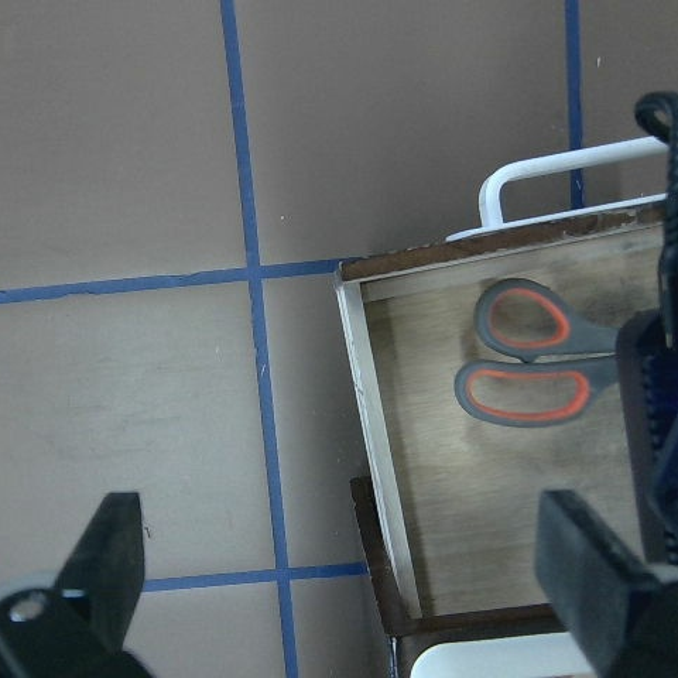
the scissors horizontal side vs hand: Right.
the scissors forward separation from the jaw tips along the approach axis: 8.5 in.
